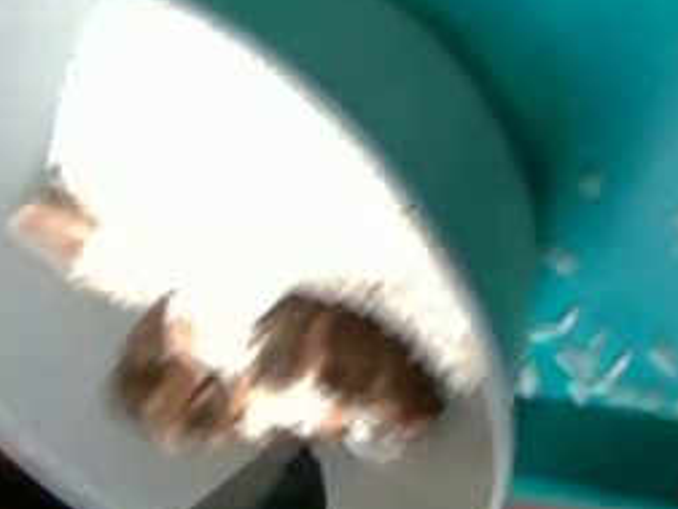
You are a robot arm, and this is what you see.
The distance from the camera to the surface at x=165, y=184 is 17 centimetres.
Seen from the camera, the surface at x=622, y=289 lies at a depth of 15 centimetres.
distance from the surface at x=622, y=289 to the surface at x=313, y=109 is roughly 7 centimetres
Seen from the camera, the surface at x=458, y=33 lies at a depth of 14 centimetres.
